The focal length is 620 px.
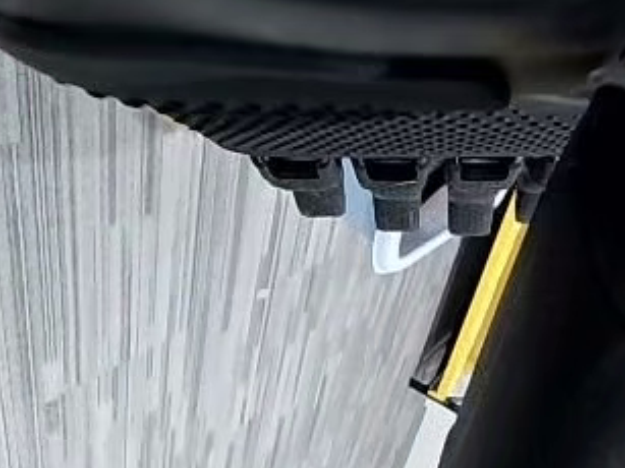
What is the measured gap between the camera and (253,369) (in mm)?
1564

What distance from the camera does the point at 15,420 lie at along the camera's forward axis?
40.57 inches

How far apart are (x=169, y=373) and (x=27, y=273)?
0.43 m

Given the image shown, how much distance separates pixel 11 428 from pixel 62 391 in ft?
0.27

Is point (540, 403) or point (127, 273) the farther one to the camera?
point (127, 273)

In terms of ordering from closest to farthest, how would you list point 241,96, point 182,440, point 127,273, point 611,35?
point 611,35 → point 241,96 → point 127,273 → point 182,440

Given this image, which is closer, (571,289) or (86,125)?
(571,289)

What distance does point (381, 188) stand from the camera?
159 millimetres

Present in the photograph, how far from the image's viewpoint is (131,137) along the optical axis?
96.0 centimetres

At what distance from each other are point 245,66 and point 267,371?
1.60 metres

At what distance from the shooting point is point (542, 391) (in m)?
0.06

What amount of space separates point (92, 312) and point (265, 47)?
1054mm

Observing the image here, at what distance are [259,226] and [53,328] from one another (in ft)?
1.43

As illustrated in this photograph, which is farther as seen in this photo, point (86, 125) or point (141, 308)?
point (141, 308)

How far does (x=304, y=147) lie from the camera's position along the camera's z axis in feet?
0.39

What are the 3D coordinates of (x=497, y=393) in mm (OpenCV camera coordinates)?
(20, 17, 64)

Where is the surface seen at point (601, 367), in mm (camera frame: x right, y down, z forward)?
(27, 13, 53)

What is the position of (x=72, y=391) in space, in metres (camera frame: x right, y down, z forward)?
(-0.377, 0.258, 1.097)

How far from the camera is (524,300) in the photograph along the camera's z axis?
0.203 feet

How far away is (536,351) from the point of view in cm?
5.9

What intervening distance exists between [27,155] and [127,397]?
53.8cm

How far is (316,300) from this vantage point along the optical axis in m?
1.67

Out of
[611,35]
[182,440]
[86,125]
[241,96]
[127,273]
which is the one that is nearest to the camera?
[611,35]
